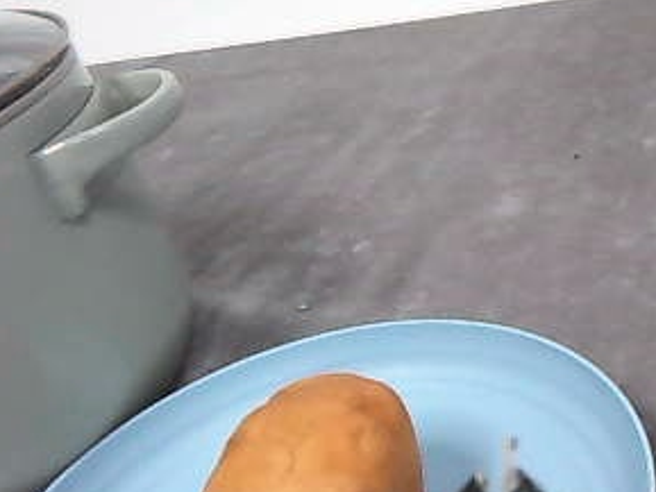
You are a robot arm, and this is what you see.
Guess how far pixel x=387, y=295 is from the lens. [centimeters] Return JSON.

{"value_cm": 45.2}

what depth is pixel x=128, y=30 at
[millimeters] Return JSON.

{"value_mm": 958}

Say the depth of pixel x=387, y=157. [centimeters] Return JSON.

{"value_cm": 59.4}

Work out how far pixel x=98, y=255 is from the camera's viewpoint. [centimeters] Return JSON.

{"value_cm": 36.8}

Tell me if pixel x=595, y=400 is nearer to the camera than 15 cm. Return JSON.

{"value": false}

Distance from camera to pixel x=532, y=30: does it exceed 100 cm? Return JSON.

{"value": false}

